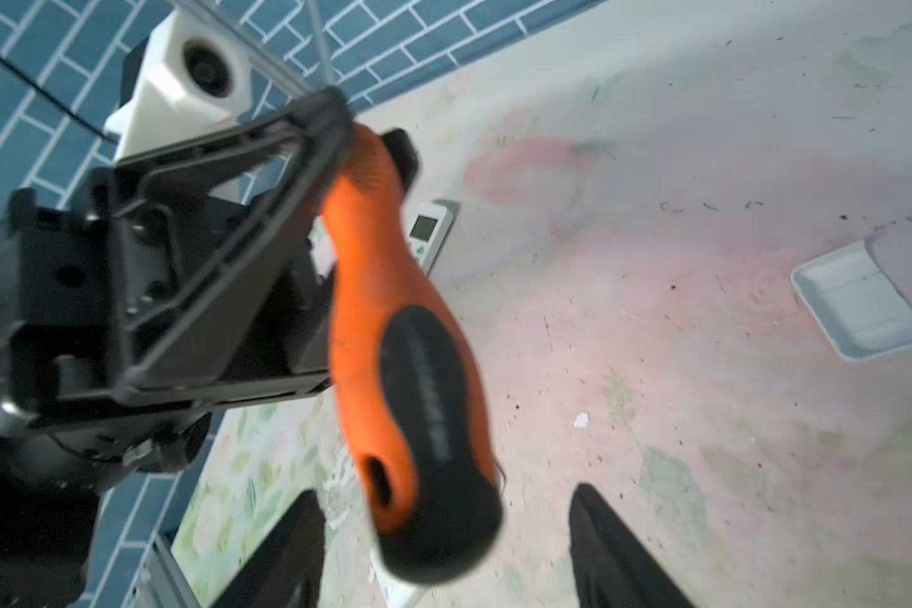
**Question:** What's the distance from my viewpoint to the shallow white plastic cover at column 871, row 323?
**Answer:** I'd estimate 21.8 centimetres.

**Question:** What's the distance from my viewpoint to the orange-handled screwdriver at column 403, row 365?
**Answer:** I'd estimate 8.4 centimetres.

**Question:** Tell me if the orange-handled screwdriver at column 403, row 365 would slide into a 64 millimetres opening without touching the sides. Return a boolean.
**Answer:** True

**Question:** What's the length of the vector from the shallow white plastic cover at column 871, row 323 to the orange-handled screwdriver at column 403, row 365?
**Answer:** About 26.6 centimetres, straight-line.

